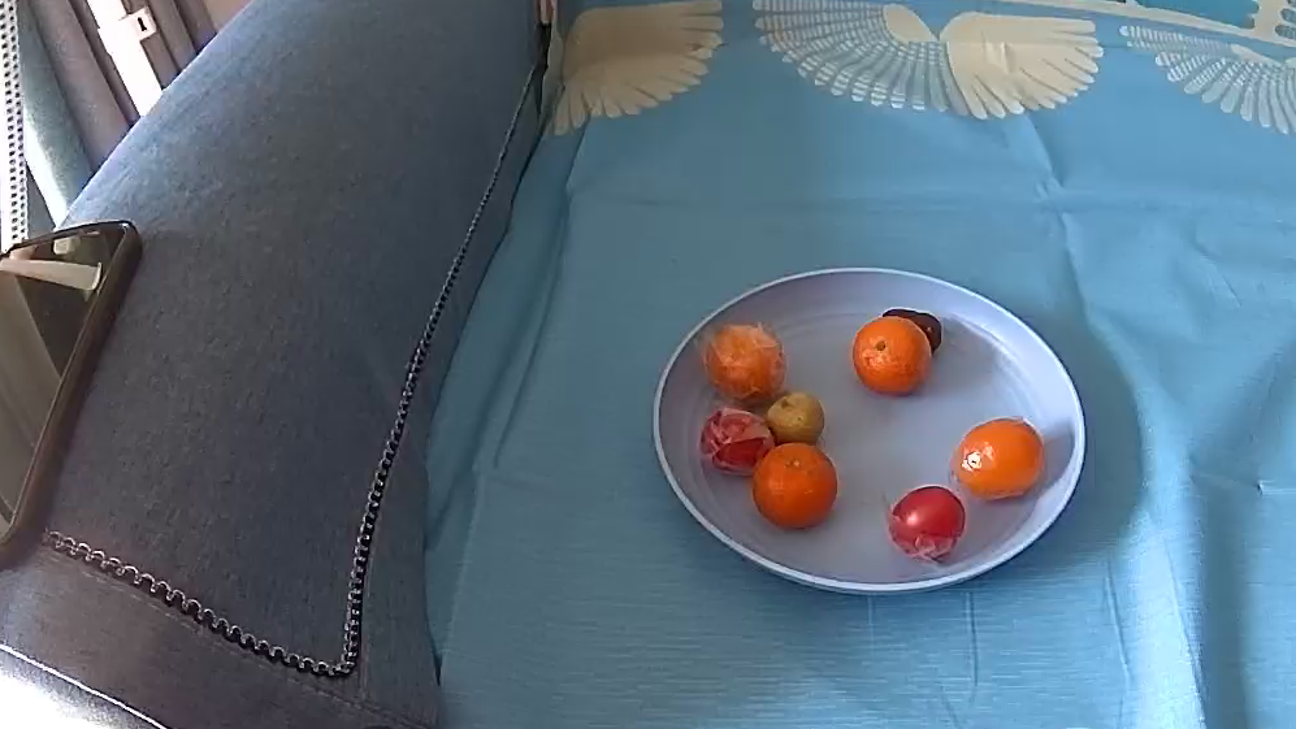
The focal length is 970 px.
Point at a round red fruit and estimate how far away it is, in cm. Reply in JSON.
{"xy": [926, 524], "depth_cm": 39.6}
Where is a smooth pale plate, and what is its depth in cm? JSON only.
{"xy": [889, 448], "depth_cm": 44.8}
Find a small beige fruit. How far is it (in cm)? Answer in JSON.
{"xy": [796, 419], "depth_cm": 44.1}
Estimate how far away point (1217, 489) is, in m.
0.421
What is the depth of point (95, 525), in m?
0.268
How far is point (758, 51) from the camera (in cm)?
68.4
